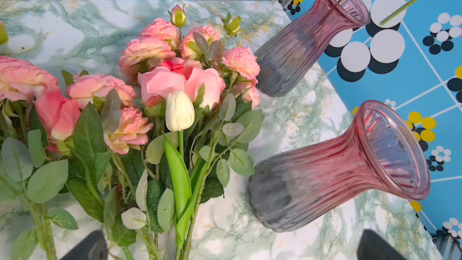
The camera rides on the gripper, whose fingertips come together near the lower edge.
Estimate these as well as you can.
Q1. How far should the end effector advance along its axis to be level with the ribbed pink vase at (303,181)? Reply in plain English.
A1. Around 17.3 cm forward.

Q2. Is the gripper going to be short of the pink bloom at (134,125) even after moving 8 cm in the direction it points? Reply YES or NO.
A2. YES.

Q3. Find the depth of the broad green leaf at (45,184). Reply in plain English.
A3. Its depth is about 24.9 cm.

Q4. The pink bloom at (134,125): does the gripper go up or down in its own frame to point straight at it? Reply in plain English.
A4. To aim directly at the pink bloom at (134,125), the end effector must shift, in its own frame, down.

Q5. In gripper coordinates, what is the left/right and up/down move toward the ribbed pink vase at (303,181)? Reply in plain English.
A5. Go 9.2 cm to the right and 13.6 cm down.

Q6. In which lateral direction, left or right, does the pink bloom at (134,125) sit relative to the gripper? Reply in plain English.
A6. The pink bloom at (134,125)? left.

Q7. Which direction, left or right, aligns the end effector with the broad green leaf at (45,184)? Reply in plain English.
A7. It's left for the broad green leaf at (45,184).

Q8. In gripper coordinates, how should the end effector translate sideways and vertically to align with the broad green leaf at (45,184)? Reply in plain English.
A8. To line the gripper up with the broad green leaf at (45,184) in its own frame, it should move 17.7 cm to the left and 9.5 cm down.

